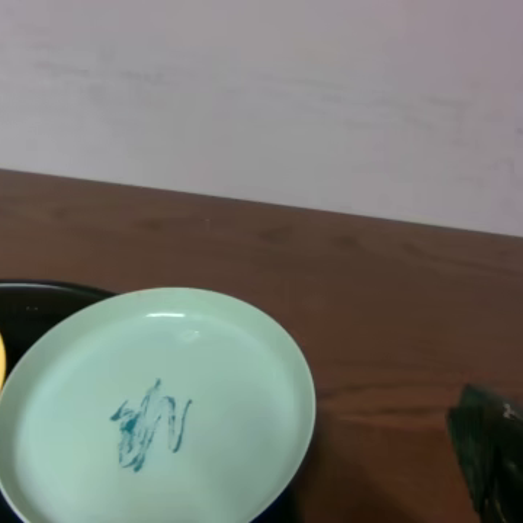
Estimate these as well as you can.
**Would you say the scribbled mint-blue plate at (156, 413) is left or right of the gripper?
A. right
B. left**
B. left

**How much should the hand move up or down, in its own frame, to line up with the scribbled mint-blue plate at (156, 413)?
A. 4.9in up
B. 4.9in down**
B. 4.9in down

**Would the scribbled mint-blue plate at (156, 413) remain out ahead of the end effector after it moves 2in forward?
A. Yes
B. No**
A. Yes

